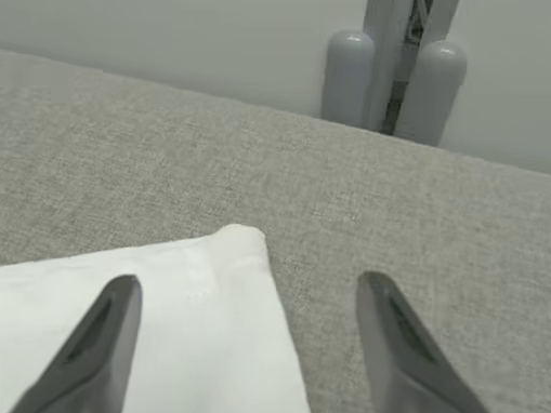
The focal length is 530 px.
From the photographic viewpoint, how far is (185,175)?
17.9 cm

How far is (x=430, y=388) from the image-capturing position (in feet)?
0.259

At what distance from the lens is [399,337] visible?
8.9 cm

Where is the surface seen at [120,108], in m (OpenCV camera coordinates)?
(-0.060, -0.038, 0.204)

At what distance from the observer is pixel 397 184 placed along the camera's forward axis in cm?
18.7

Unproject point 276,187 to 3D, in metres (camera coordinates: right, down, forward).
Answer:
(0.000, -0.006, 0.179)

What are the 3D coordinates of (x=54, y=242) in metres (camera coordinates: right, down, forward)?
(-0.065, 0.011, 0.153)

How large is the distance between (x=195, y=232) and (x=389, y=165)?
7.5cm

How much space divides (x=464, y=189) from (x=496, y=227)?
0.73 inches

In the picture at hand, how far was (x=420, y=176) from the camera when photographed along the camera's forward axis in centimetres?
19.1

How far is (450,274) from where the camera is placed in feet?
0.520

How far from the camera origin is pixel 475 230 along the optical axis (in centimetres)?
17.3

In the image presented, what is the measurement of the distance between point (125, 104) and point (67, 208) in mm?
60

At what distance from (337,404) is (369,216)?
65mm

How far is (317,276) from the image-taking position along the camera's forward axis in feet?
0.504

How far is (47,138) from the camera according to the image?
0.186 meters

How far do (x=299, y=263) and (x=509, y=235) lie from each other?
0.069 metres
